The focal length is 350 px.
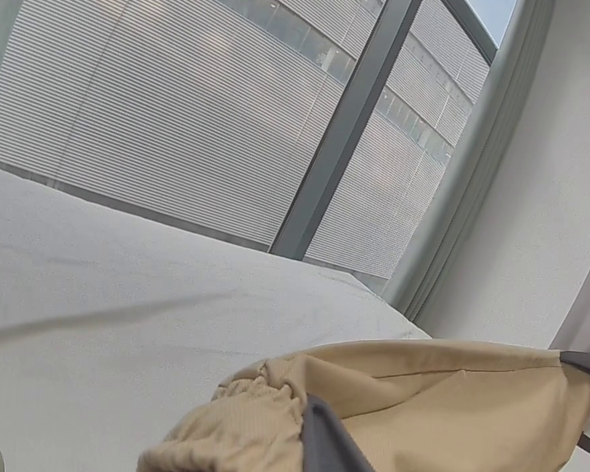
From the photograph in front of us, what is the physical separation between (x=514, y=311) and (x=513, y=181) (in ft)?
2.582

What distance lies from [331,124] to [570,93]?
1630 mm

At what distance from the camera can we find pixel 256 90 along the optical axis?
4.279 ft

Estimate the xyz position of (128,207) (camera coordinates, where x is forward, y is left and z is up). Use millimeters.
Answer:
(1207, 620, 102)

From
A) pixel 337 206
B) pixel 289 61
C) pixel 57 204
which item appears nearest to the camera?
pixel 57 204

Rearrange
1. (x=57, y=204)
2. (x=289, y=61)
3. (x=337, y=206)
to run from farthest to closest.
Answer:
(x=337, y=206) → (x=289, y=61) → (x=57, y=204)

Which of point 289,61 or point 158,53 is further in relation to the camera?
point 289,61

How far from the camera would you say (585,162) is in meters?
1.631

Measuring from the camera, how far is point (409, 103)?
1623mm

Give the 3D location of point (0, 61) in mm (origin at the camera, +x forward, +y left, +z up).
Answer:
(720, 843, 491)

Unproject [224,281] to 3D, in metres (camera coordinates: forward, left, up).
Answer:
(0.923, 0.191, -0.123)

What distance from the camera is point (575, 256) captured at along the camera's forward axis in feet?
5.244

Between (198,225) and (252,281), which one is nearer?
(252,281)

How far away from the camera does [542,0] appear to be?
1746 mm

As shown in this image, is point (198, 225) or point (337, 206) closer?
point (198, 225)

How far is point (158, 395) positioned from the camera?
1.398 ft

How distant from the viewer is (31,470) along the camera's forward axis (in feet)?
0.774

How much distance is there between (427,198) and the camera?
1.936 metres

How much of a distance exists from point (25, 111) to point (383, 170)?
5.034 ft

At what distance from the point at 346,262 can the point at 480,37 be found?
158.7cm

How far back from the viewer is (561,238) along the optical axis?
5.485 feet

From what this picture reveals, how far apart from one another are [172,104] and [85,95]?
30.9cm

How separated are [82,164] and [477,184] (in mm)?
2021
